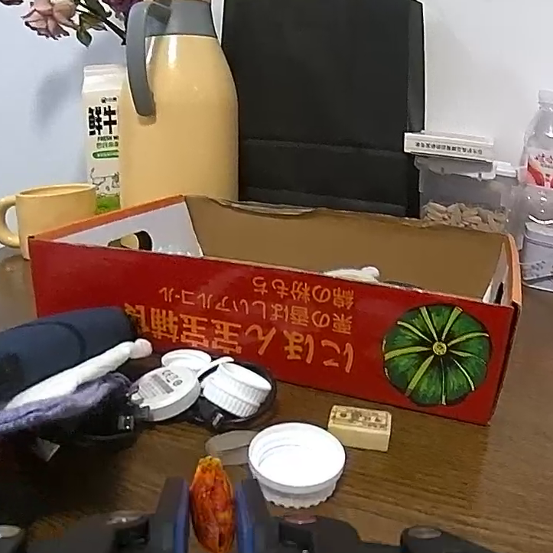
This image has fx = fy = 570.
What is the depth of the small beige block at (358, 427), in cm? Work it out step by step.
True span ~ 3.1 cm
Edges: (328, 424), (390, 432)
Span in pixels = sqrt((390 - 328)**2 + (432 - 424)**2) = 63 px
Depth = focal length * true span / span in pixels = 570 * 3.1 / 63 = 28.0 cm
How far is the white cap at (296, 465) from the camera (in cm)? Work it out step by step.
True span ~ 4.0 cm
Edges: (249, 465), (343, 465)
Span in pixels = 343 - 249 = 94 px
Depth = focal length * true span / span in pixels = 570 * 4.0 / 94 = 24.3 cm
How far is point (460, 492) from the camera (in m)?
0.237
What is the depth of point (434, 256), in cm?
47.4
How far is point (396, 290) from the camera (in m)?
0.281
